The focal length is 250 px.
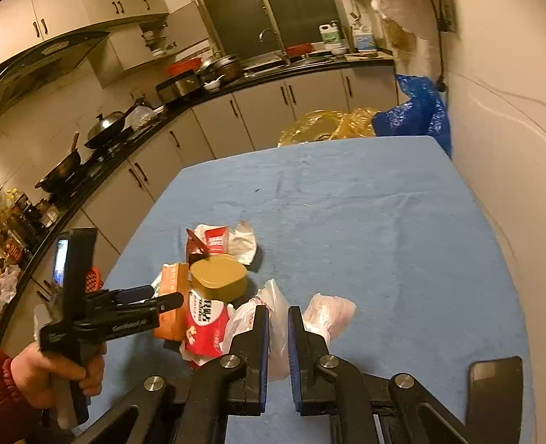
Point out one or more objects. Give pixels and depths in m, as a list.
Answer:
- thin white plastic bag (278, 313): 0.144 m

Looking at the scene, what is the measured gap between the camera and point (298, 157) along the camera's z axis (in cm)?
55.3

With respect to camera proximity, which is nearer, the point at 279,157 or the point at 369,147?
the point at 369,147

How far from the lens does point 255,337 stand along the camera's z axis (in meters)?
0.091

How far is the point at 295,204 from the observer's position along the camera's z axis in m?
0.429

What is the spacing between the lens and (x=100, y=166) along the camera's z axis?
1074mm

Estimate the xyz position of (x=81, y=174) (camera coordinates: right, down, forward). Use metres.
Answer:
(-1.047, -0.297, 1.035)

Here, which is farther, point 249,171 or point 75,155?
point 75,155

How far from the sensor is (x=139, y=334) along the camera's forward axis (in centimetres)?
30.5

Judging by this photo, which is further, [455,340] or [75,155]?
[75,155]

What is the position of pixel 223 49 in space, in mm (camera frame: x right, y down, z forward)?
(-449, -1606, 1817)

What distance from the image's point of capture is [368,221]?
0.351 meters

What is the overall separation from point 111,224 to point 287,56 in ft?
5.572

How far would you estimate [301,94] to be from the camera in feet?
4.785

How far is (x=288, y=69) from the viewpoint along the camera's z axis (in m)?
1.398

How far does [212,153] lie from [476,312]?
2.003m

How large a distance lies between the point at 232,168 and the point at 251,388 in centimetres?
57.9

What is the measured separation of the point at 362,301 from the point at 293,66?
5.503ft
